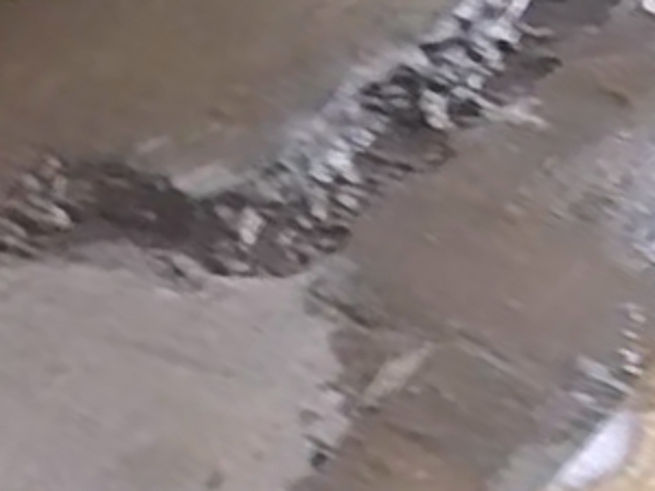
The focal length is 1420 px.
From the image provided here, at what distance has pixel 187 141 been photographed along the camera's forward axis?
1.104m

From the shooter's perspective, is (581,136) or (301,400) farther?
(581,136)

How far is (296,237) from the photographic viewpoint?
102.8cm

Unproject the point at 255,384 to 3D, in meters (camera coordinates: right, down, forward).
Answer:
(-0.045, 0.087, 0.885)

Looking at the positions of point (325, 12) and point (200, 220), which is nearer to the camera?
point (200, 220)

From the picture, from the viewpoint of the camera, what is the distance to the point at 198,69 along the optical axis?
1.185m

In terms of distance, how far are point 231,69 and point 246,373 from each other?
0.364m

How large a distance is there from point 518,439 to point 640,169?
0.290 m

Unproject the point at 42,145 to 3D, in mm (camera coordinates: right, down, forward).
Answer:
(-221, -77, 1118)

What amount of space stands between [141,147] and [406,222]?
8.92 inches

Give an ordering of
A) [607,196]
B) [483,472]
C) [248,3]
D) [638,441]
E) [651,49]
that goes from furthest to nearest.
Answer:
[248,3] > [651,49] > [607,196] > [483,472] > [638,441]

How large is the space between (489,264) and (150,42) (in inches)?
16.65

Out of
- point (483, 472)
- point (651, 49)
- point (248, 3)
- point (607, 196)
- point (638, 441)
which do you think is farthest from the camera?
point (248, 3)

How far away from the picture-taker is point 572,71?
113.6 cm

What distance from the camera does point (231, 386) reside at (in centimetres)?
88.3

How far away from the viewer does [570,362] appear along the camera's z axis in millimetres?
873

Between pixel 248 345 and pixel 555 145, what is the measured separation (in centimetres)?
30.3

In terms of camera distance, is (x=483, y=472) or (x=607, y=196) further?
(x=607, y=196)

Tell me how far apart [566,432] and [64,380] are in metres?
0.314

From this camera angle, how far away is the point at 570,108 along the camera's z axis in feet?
3.602

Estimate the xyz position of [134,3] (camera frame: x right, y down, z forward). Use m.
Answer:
(-0.174, -0.219, 1.298)

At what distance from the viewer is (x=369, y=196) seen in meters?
1.056

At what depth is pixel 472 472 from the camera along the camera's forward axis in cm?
81.7
